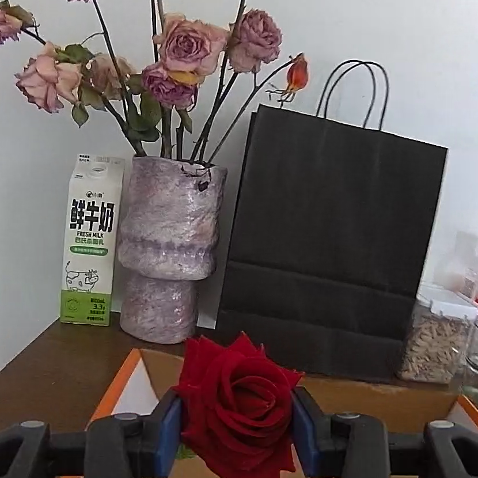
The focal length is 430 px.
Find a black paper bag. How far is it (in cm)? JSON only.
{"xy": [328, 246], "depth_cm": 53.1}
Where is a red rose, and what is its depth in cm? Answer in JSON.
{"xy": [242, 413], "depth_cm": 13.2}
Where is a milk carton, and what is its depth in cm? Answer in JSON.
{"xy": [90, 240], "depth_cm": 54.8}
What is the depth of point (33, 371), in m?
0.438
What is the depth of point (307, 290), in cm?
54.4
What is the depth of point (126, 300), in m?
0.576
